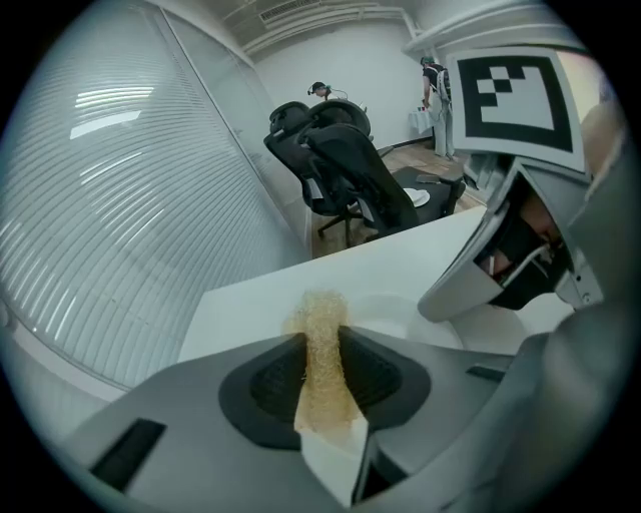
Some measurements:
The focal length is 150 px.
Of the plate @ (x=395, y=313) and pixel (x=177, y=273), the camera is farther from pixel (x=177, y=273).
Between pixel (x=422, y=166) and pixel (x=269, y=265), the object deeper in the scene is pixel (x=422, y=166).
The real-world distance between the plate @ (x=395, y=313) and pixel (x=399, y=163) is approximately two hundred seventy-three centimetres.
